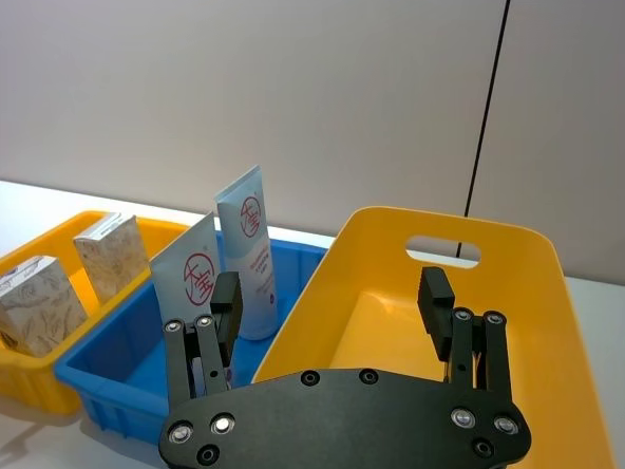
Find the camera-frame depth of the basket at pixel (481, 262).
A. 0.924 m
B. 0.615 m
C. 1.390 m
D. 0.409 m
D
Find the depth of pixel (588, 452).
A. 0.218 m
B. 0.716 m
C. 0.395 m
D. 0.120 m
A
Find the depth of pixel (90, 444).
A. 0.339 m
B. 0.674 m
A
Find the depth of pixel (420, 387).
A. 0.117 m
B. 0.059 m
A
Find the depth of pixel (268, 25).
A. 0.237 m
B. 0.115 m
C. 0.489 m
C
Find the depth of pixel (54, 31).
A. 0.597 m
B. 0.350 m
A
